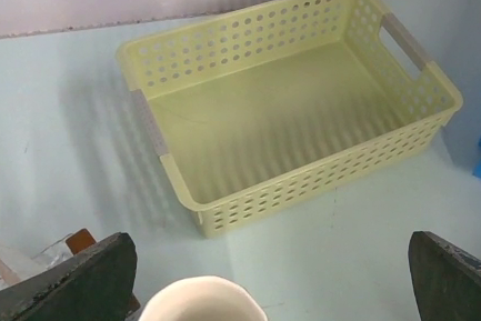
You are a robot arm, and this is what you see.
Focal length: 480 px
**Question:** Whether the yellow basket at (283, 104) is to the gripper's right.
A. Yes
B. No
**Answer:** A

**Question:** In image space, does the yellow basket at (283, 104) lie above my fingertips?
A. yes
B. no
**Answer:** A

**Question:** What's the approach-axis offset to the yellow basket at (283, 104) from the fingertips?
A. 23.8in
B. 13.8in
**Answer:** B

